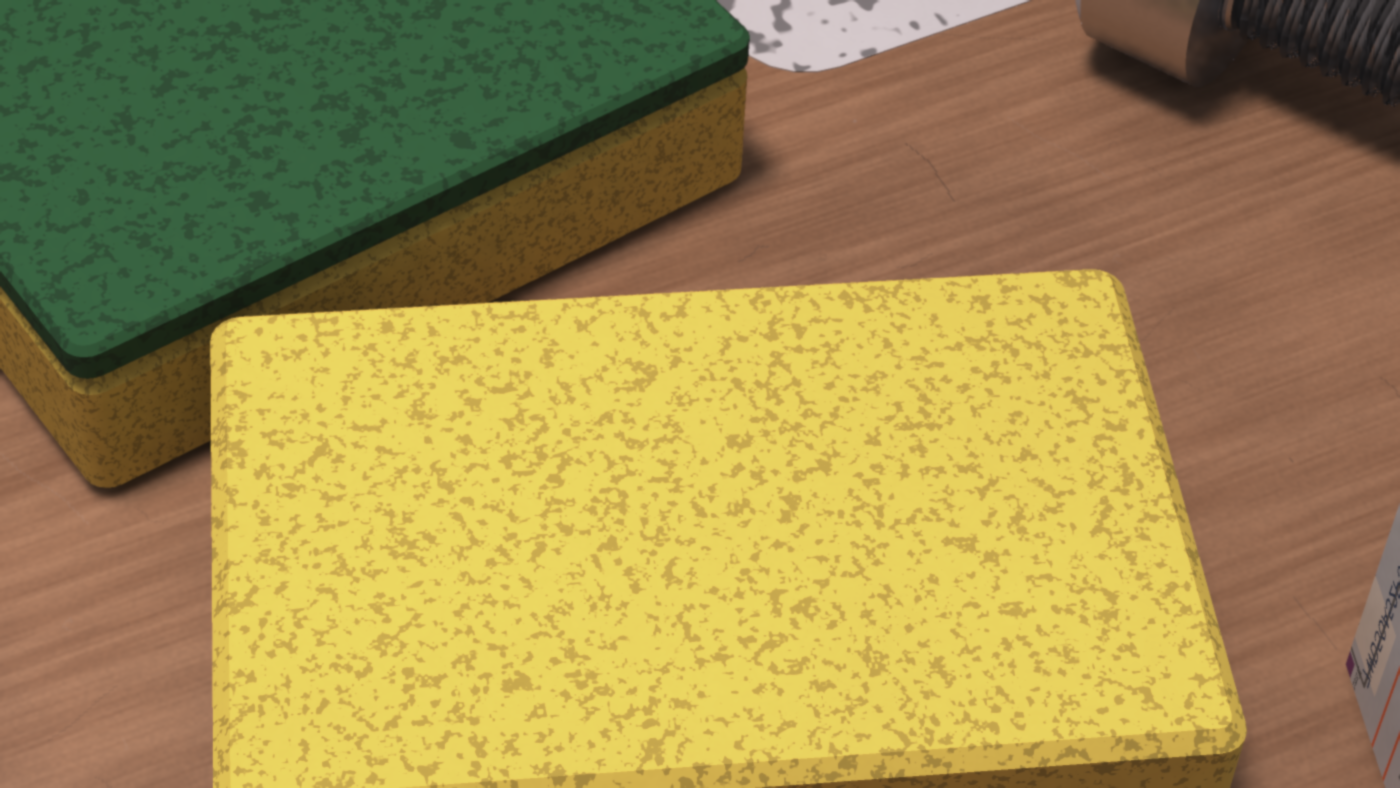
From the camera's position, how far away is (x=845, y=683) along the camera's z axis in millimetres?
333

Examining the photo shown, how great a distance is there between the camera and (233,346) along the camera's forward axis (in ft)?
1.19

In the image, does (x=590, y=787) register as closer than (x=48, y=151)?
Yes

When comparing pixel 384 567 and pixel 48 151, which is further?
pixel 48 151

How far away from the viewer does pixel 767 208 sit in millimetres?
425

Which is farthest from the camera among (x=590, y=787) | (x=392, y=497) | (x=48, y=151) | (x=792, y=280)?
(x=792, y=280)

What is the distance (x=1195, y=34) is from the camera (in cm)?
42.6

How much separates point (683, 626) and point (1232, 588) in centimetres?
8.3

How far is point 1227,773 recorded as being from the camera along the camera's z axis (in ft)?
1.10

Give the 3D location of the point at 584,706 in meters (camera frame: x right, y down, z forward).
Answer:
(-0.013, 0.034, 0.329)

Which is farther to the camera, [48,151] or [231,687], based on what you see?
[48,151]

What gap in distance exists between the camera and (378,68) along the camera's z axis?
0.40 m

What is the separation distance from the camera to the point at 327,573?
1.116 ft

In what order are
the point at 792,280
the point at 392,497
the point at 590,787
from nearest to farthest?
1. the point at 590,787
2. the point at 392,497
3. the point at 792,280

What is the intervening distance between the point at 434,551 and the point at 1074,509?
0.07 meters

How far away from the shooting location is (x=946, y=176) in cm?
43.0

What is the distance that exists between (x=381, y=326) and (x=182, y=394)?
32 mm

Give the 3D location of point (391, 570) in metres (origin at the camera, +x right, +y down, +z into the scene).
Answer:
(-0.035, 0.020, 0.341)

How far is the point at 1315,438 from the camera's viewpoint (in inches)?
15.75

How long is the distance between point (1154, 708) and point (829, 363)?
0.06 m

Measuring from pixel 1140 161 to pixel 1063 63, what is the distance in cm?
2.3

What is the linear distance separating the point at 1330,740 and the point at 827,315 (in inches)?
3.19

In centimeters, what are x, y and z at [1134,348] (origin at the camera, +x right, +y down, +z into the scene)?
(5.4, -0.6, 36.9)
